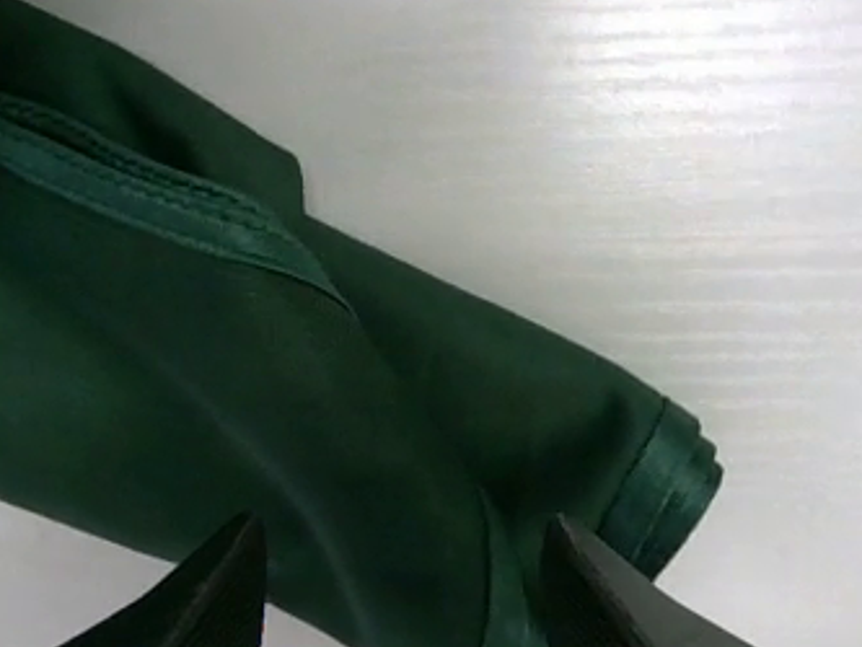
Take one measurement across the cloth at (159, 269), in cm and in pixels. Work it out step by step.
Physical size ≈ 8.3 cm
Opposite edges: (77, 525), (213, 107)
Size in the image = sqrt((213 - 77)^2 + (525 - 107)^2) = 440 px
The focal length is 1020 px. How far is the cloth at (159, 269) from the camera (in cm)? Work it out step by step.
Distance = focal length * physical size / size in the image = 1020 * 8.3 / 440 = 19.2 cm
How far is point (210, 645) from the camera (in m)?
0.10
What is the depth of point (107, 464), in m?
0.19
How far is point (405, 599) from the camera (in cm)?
18.7
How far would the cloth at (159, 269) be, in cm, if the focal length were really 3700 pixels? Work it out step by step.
Distance = focal length * physical size / size in the image = 3700 * 8.3 / 440 = 69.8 cm
